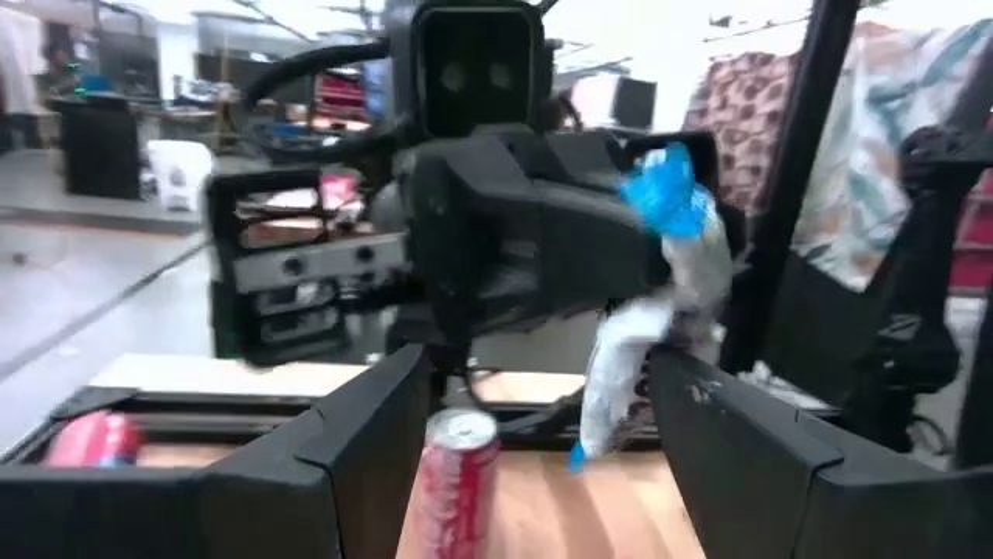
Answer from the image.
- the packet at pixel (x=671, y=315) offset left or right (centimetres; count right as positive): +3
